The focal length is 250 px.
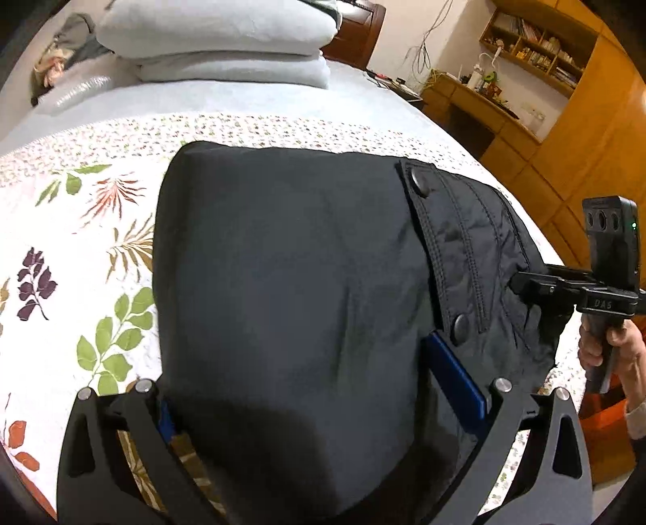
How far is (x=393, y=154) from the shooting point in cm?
45.3

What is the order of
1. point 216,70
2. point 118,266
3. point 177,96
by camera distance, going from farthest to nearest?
point 216,70
point 177,96
point 118,266

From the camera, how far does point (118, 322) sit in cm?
13.4

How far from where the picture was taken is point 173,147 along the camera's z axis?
275 mm

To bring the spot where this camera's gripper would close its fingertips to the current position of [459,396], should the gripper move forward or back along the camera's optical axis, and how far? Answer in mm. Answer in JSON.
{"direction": "back", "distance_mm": 55}

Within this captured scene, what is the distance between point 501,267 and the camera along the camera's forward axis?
164mm

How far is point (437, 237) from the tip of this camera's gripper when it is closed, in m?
0.088

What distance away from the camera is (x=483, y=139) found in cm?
155.7

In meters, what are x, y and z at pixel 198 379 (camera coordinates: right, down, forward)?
(-0.045, 0.039, 0.075)

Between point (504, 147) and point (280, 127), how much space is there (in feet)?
5.955

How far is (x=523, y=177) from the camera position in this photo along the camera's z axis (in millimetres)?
1230

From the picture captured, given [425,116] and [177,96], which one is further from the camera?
[425,116]

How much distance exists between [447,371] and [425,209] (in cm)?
10.1

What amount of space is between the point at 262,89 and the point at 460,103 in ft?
6.536

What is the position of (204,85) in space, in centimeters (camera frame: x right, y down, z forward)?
(-32.1, -49.2, 46.7)

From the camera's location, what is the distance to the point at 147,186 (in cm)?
22.0

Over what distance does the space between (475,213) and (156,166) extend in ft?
1.157

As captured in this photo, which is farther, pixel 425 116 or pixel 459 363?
pixel 425 116

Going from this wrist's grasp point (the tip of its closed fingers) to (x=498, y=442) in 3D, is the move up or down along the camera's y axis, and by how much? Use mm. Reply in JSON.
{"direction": "down", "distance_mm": 18}

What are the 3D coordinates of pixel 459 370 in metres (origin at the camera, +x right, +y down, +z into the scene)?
(0.051, 0.038, 0.079)

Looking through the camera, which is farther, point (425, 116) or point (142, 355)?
point (425, 116)

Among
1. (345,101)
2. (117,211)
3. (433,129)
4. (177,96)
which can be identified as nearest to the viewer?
(117,211)

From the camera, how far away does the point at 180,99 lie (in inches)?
15.07

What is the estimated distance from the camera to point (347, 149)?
0.404m

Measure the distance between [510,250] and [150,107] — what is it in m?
0.632

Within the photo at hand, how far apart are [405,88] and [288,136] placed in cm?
194.2

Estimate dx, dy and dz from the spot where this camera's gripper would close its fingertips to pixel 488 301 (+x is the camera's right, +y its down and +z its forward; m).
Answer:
(0.105, -0.014, 0.004)
